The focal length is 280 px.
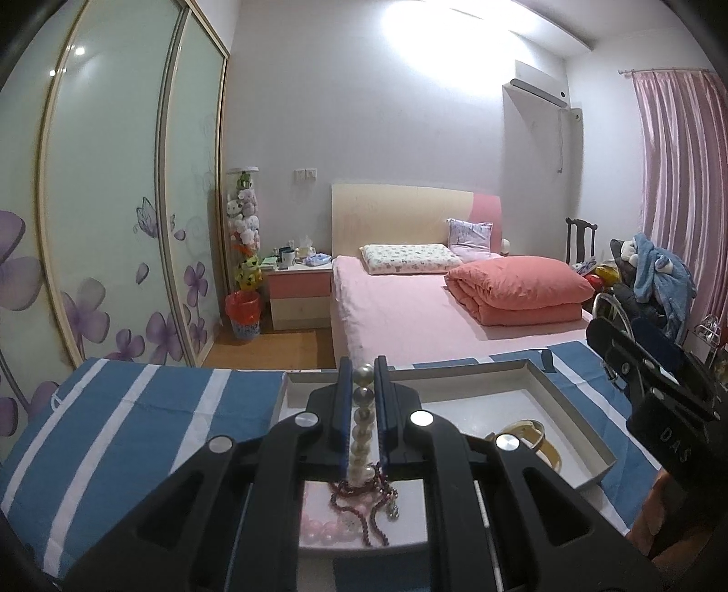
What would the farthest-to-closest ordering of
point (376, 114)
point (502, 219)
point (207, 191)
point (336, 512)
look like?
1. point (502, 219)
2. point (376, 114)
3. point (207, 191)
4. point (336, 512)

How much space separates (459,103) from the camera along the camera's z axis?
73.76 inches

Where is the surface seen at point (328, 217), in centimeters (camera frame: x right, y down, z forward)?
(-26.7, -61.0, 207.5)

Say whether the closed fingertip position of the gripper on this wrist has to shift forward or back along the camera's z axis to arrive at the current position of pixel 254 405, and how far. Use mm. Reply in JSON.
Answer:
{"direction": "forward", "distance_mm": 167}

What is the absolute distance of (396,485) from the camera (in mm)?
205

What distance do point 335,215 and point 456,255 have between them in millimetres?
946

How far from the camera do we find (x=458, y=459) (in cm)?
5.7

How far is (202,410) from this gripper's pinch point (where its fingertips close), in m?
0.26

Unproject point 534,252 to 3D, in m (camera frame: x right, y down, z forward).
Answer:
(1.748, -0.451, 2.448)

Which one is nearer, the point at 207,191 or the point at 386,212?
the point at 207,191

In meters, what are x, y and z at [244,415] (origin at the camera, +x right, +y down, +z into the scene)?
(-0.137, 0.136, 0.279)

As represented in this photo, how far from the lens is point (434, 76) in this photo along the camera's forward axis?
1.77 m

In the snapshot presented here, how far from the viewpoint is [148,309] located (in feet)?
3.33

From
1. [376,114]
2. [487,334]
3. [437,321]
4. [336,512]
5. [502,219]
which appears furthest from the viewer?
[502,219]

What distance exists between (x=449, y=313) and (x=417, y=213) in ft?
3.60

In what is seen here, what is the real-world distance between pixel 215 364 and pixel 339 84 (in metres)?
2.21

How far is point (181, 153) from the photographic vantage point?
118.9cm

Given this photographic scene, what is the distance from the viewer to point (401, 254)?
1890 millimetres

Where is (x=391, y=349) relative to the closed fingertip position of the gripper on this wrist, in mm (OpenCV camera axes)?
(103, 152, 867)

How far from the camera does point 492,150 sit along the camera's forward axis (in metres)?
2.06

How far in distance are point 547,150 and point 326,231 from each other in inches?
93.77

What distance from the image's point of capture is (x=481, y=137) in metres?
2.00

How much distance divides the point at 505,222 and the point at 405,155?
1.11 m

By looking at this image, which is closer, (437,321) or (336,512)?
(336,512)

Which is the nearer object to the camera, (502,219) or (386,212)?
(386,212)

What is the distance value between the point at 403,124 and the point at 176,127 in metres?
1.64

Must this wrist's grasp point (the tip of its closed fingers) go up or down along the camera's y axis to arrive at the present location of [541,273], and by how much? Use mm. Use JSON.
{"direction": "up", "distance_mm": 149}
